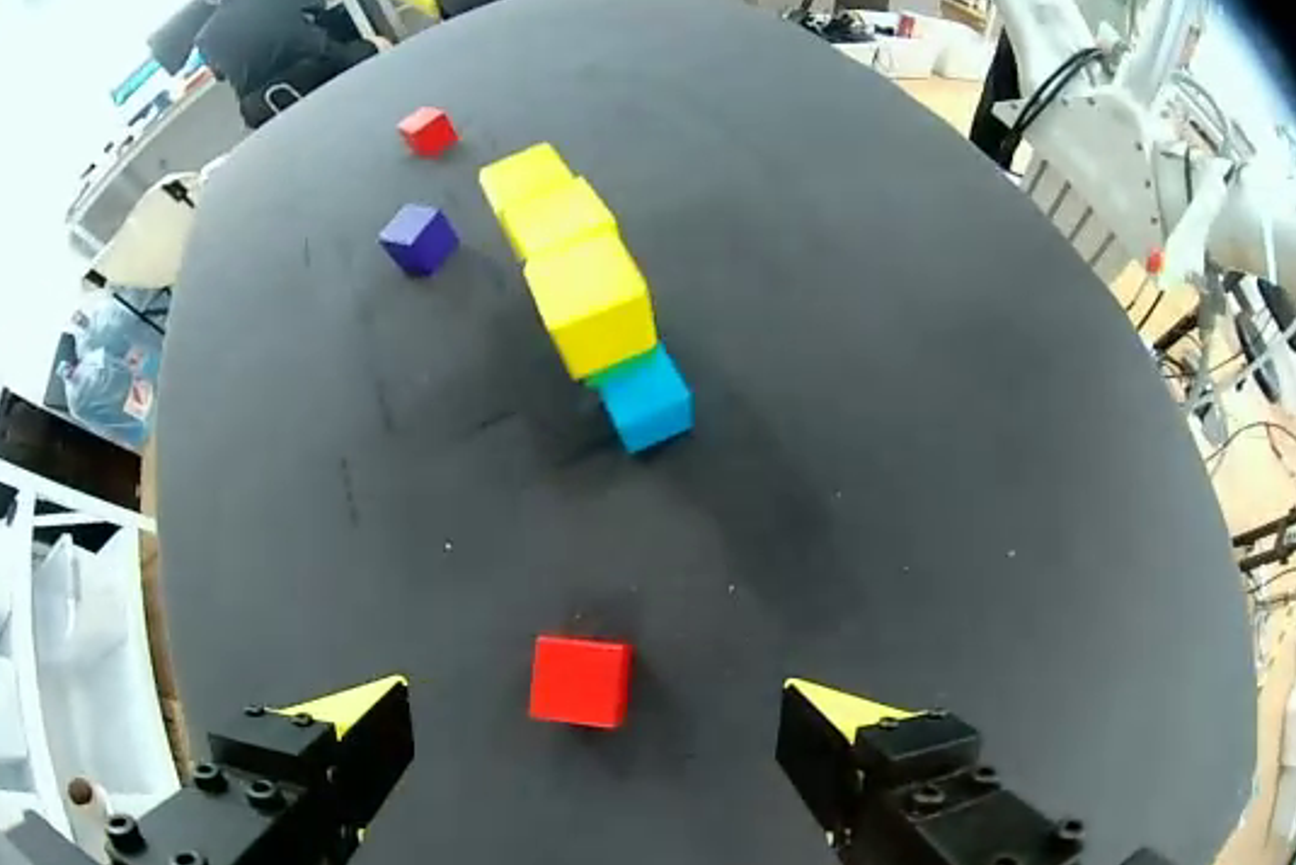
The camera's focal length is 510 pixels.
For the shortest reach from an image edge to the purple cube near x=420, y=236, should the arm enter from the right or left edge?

Left.

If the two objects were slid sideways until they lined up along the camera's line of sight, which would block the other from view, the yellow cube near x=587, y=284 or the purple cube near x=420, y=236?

The yellow cube.

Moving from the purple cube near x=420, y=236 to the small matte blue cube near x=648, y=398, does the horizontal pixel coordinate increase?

Yes.

